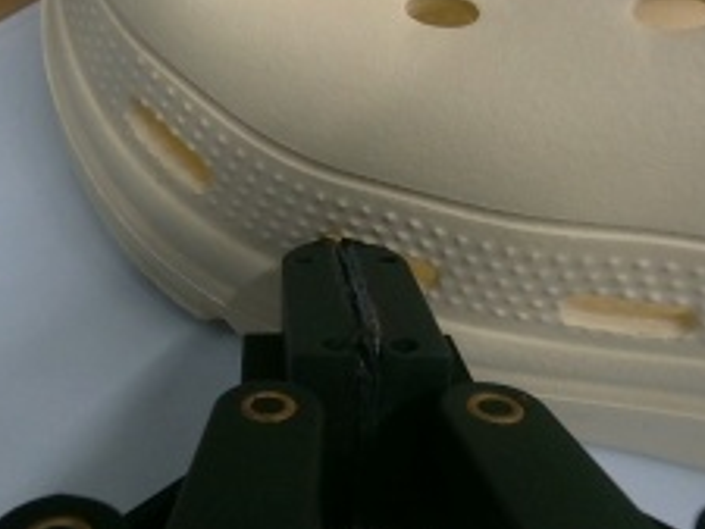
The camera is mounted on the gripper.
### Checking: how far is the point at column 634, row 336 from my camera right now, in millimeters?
102 mm.

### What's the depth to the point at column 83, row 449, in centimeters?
12.2 cm.

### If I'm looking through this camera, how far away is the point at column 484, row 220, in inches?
4.5 in.

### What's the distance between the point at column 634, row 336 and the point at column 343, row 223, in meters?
0.045 m.

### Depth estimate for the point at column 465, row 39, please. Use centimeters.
11.4 cm.

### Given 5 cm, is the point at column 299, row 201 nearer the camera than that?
No.

